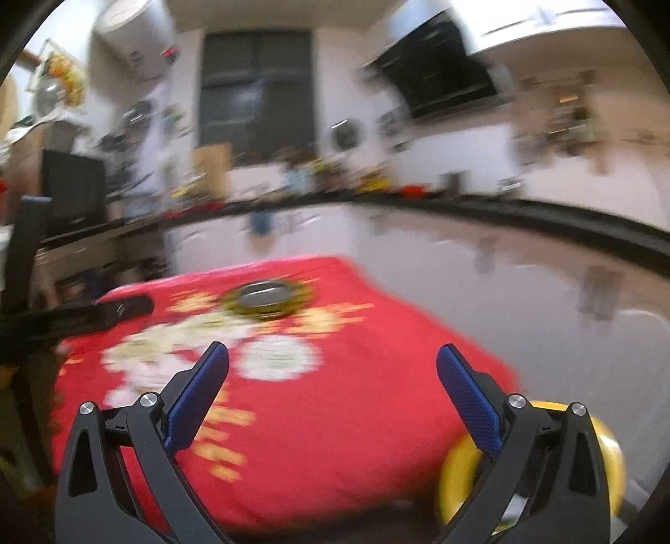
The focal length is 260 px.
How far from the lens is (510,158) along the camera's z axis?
1.019m

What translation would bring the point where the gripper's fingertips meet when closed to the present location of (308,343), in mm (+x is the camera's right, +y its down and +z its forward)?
(-39, 69, 257)

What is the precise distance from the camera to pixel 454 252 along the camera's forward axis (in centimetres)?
90.8

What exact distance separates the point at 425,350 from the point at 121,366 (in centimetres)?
48.0

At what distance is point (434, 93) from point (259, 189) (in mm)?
1587

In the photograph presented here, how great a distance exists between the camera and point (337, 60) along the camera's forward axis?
1939mm

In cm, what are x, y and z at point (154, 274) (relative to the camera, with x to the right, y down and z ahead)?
(-101.1, 0.0, 120.3)

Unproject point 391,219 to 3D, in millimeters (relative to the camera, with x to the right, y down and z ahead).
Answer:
(304, -292, 1306)

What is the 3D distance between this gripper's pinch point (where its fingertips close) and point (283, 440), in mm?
161

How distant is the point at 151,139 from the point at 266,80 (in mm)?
1244

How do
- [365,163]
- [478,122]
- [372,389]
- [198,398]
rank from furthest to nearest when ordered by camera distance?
[365,163] > [478,122] > [372,389] > [198,398]

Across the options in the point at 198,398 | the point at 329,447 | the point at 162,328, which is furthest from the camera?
the point at 162,328

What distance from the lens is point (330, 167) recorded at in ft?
7.085

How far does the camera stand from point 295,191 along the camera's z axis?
2.182m

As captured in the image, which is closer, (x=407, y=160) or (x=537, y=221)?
(x=537, y=221)

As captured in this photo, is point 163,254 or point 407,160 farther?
point 407,160

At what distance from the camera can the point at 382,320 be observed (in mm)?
434

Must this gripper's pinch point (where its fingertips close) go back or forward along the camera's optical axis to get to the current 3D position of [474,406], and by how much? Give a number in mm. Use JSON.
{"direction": "back", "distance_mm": 56}

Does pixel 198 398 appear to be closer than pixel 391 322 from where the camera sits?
Yes

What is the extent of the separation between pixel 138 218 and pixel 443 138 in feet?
6.378

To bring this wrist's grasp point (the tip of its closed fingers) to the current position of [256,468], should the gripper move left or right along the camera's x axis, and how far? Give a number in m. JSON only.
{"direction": "left", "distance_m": 0.072}

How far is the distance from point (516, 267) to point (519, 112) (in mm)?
922

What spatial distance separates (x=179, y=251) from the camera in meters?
1.496

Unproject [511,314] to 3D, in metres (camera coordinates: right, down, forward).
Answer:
(0.576, 0.129, 0.682)

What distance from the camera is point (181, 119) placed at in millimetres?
1644

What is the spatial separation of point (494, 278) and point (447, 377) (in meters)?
0.802

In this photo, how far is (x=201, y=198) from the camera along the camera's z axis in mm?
1812
